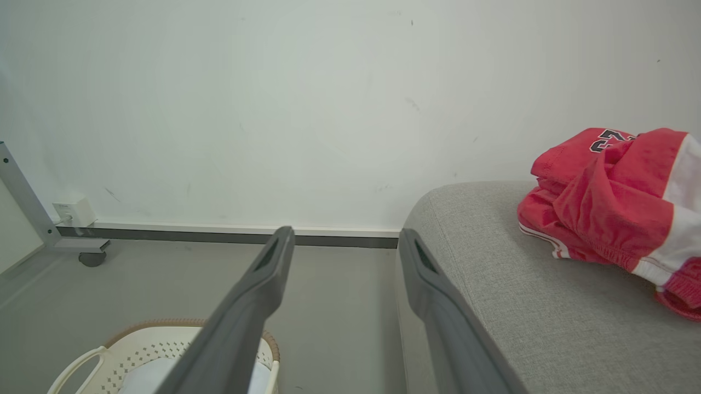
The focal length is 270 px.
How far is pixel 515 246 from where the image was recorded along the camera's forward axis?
0.306m

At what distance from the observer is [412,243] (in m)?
0.098

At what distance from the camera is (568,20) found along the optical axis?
1.674 feet

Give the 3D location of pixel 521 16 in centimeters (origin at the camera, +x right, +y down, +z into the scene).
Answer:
(34.6, -40.6, 51.6)

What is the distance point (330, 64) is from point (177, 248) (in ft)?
2.394

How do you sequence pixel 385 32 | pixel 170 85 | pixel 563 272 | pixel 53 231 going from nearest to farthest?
pixel 563 272 → pixel 385 32 → pixel 170 85 → pixel 53 231

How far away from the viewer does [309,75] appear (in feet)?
1.985

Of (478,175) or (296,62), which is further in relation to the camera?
(478,175)

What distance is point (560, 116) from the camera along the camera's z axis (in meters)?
0.611

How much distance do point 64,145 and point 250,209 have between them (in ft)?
1.846

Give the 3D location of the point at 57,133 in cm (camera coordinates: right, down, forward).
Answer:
(-83.4, -24.1, 71.2)

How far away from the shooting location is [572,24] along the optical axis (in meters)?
0.513

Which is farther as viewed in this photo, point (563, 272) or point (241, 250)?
point (241, 250)

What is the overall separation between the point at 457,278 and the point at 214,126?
0.676m

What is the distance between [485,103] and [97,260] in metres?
1.159

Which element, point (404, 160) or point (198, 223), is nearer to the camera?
point (404, 160)

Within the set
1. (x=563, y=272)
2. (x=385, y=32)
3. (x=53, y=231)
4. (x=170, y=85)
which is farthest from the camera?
(x=53, y=231)

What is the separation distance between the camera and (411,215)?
496 mm

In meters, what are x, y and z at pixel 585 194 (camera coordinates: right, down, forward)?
(0.203, -0.020, 0.223)

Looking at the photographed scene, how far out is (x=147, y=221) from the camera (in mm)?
858

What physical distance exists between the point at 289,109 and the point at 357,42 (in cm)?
21.5

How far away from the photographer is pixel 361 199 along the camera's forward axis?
766mm

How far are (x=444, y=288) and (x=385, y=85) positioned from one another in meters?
0.621
